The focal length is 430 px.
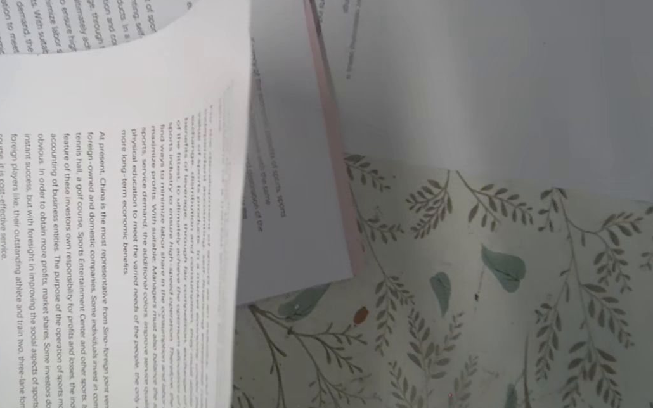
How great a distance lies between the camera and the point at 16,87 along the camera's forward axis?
168 mm

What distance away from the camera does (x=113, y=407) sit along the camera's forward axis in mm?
186

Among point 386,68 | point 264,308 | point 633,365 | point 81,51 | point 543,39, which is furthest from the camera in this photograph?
point 633,365

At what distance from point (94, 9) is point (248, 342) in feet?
0.555

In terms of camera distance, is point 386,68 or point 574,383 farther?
point 574,383

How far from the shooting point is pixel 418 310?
25.1cm

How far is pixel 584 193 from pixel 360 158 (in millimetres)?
137

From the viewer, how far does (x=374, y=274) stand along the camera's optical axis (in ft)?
0.792

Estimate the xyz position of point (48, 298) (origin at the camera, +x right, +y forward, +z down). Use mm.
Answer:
(-130, 174, 41)

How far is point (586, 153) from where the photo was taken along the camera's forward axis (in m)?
0.286

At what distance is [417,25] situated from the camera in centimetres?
24.6

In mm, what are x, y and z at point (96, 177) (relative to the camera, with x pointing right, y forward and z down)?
(-107, 181, -12)

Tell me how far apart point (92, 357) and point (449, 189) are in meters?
0.204

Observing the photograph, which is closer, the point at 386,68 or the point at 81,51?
the point at 81,51

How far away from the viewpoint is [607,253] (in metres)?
0.293

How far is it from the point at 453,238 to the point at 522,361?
81 millimetres

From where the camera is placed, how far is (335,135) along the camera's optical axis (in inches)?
9.03

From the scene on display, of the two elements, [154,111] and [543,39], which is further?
[543,39]

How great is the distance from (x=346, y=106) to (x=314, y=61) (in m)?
0.027

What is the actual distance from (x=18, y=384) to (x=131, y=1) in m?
0.179

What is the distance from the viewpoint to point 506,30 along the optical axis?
266 mm

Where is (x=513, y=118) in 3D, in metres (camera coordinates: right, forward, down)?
(0.098, 0.269, -0.043)

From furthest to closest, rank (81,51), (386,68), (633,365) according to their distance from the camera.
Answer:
(633,365)
(386,68)
(81,51)
